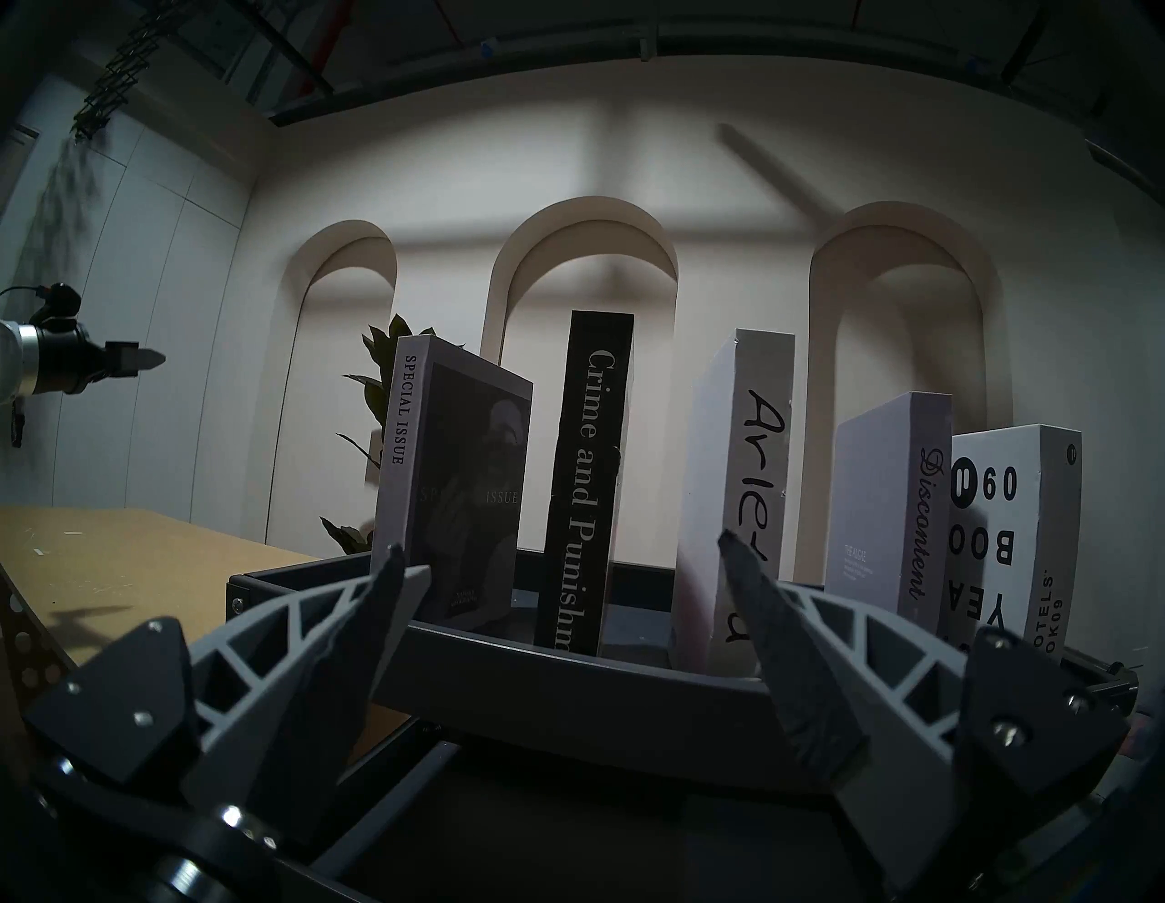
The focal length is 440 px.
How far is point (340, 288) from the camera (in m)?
2.309
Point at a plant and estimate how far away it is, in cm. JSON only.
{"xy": [382, 346], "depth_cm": 158.5}
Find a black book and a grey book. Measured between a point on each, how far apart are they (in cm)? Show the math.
Black book: at (592, 428), depth: about 27.7 cm
Grey book: at (892, 453), depth: about 29.0 cm
Offset in the image plane: about 21.1 cm
Depth offset = 29.0 - 27.7 = 1.3 cm
Total distance = sqrt(offset in the image plane^2 + depth offset^2) = sqrt(21.1^2 + 1.3^2) = 21.1 cm
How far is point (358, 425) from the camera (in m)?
2.173
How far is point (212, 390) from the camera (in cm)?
222.2
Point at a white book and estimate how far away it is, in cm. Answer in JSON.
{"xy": [742, 403], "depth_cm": 27.9}
